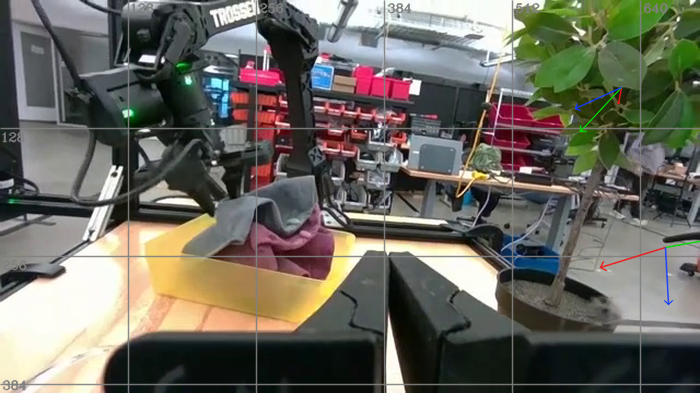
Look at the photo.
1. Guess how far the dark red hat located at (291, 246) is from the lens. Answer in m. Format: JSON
{"answer_m": 0.4}
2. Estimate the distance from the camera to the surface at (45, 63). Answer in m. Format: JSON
{"answer_m": 4.1}
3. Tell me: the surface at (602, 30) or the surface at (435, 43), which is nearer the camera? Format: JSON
{"answer": "surface at (602, 30)"}
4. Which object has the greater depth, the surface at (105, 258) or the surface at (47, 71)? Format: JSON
{"answer": "surface at (47, 71)"}
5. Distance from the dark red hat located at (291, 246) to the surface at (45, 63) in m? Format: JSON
{"answer_m": 5.4}
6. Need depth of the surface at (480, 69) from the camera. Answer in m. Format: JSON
{"answer_m": 4.9}
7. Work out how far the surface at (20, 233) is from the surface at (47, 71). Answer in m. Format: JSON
{"answer_m": 2.9}
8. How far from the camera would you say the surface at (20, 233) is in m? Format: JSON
{"answer_m": 2.4}
